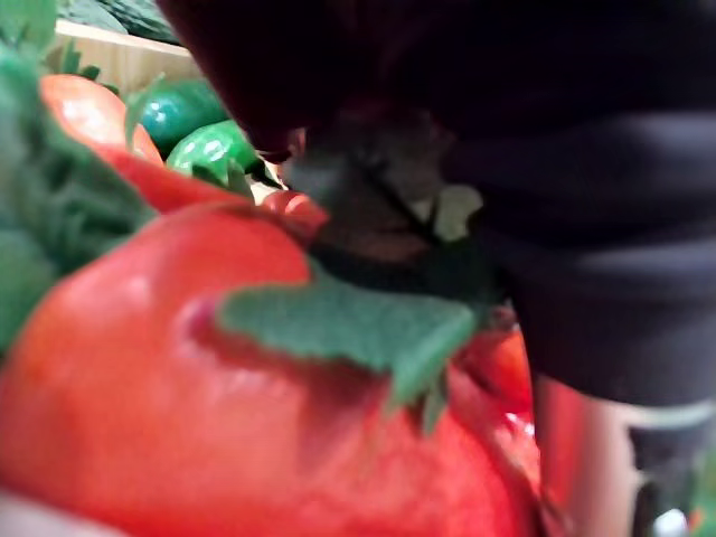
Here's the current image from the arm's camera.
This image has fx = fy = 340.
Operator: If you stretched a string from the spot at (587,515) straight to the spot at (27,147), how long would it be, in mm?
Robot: Estimated: 138mm.
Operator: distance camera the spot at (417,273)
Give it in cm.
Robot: Close to 8.0cm.
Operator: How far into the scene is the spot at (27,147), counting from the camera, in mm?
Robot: Around 68mm.
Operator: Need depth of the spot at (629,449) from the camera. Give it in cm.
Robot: Estimated at 6.5cm.
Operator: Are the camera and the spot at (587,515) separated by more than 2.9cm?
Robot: Yes.
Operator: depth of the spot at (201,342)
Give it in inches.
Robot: I'd estimate 2.6in.
